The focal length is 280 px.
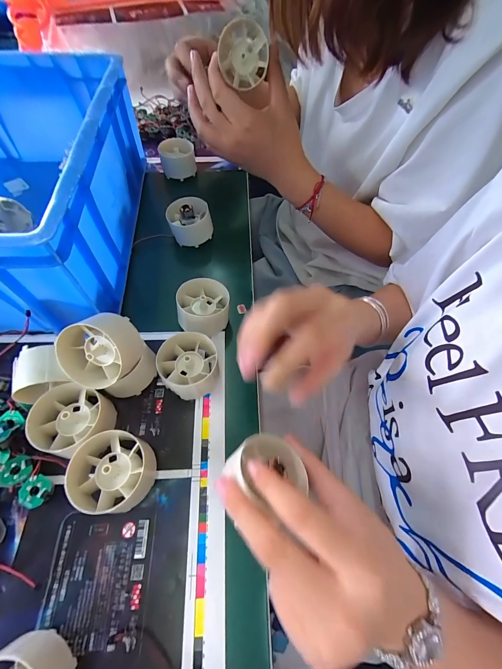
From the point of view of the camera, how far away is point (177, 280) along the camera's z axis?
1.258 feet

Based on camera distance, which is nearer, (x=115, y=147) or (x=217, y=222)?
(x=115, y=147)

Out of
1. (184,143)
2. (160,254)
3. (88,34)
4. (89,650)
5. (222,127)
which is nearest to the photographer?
(89,650)

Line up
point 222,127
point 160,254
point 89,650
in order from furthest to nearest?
1. point 160,254
2. point 222,127
3. point 89,650

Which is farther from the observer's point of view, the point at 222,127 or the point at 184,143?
the point at 184,143

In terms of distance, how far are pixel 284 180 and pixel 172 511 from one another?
373mm

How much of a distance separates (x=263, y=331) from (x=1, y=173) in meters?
0.509

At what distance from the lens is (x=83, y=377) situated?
0.213 meters

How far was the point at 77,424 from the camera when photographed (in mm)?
217

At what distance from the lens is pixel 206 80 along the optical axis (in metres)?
0.282

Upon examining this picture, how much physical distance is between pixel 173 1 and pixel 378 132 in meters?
0.496

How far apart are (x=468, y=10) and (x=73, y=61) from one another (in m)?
0.415

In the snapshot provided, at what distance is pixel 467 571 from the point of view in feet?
0.649

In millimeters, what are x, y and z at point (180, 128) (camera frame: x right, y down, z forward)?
(-121, -352, 473)

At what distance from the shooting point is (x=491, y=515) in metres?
0.183

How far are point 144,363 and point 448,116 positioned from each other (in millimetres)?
375

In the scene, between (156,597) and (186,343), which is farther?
(186,343)

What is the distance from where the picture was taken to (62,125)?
400mm

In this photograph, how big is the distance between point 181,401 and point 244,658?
0.172 metres

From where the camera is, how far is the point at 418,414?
0.235 meters

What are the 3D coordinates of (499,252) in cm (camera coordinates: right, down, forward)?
(18.2, -6.0, 20.3)

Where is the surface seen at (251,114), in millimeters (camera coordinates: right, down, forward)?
(1, -230, 289)

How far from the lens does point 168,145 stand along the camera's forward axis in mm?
403
